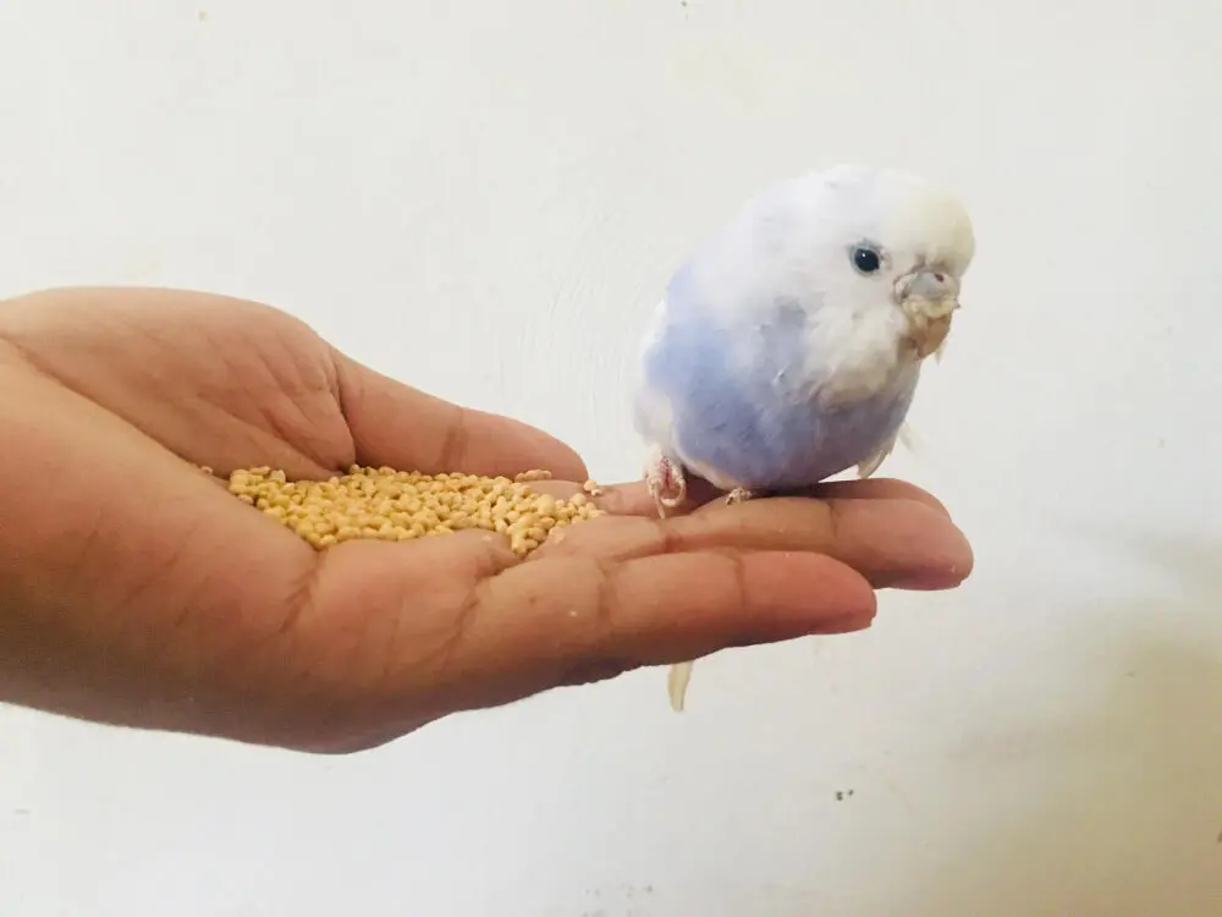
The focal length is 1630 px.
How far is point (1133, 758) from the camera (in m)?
0.44
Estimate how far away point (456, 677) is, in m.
0.28
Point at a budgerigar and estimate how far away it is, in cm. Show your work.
Pixel: (798, 338)
Endpoints: (670, 693), (926, 184)
Apparent size = √((926 − 670)² + (693 − 184)²) = 570 px
Real size ≈ 10.5 cm
Distance from the camera = focal length × real size / apparent size = 1630 × 10.5 / 570 = 30.0 cm
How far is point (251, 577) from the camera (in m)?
0.28
